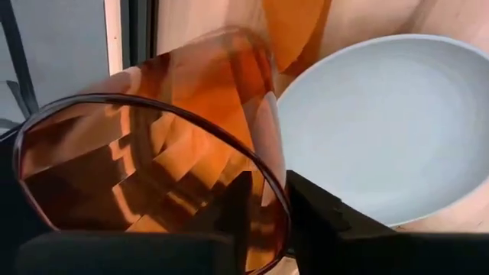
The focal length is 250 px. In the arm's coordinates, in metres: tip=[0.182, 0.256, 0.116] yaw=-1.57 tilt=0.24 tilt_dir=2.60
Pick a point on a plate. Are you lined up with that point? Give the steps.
Plate: pixel (382, 123)
Where the gripper would land: (276, 88)
Offset right in the picture ≈ 0.094 m
Offset up in the picture ≈ -0.028 m
Picture right, in the arm's axes = (cos(yaw), sin(yaw)) = (cos(-1.57), sin(-1.57)) = (0.001, -1.000)
Picture up, in the arm's axes = (-sin(yaw), cos(yaw)) = (1.000, 0.001)
Move = offset right × picture right + offset up × picture up = 0.094 × (0.001, -1.000) + (-0.028) × (1.000, 0.001) = (-0.028, -0.094) m
New position = tip + move = (0.182, 0.256) + (-0.028, -0.094) = (0.154, 0.162) m
Distance to move = √((-0.028)² + (-0.094)²) = 0.098 m
Lined up (within 0.02 m)? 0.098 ≥ 0.02, so no
